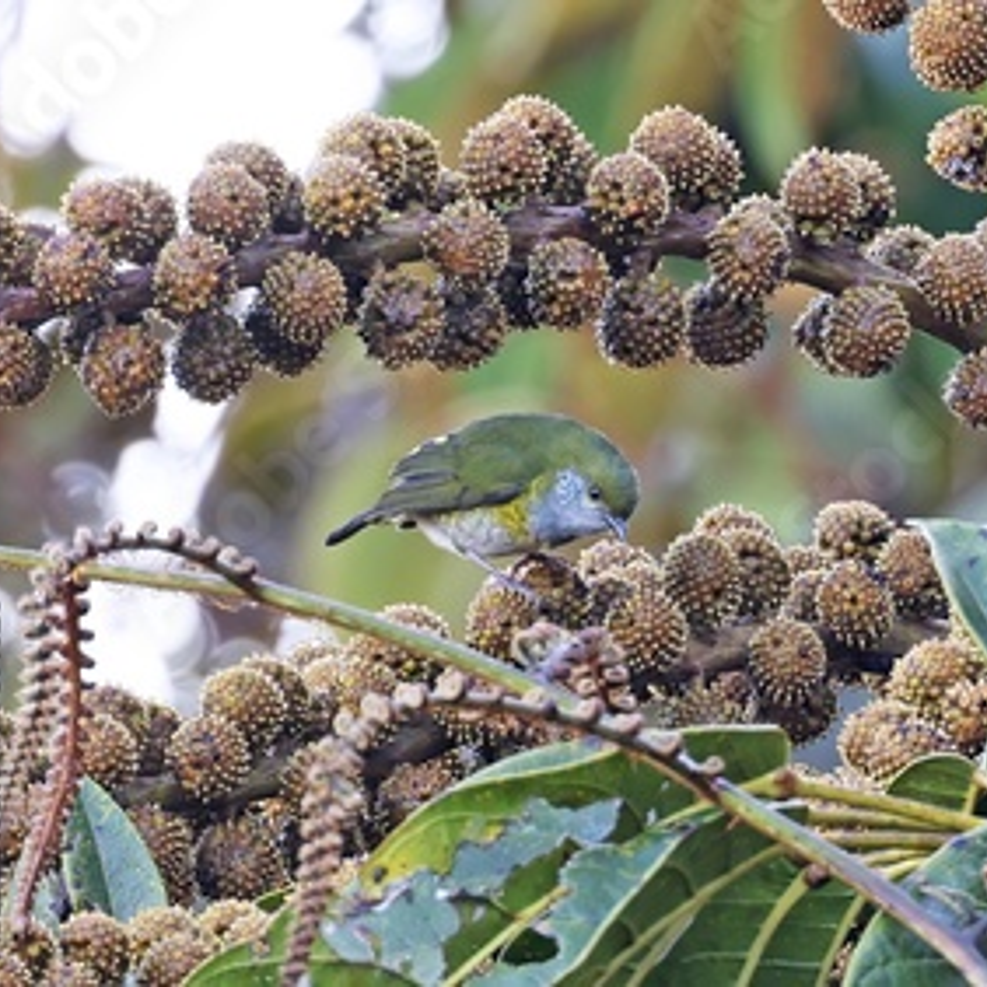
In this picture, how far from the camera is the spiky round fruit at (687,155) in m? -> 1.5
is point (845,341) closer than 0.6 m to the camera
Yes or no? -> no
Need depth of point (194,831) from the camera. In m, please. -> 1.4
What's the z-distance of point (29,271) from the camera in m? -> 1.4
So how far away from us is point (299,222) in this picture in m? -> 1.4
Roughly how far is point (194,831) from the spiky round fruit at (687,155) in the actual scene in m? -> 0.3
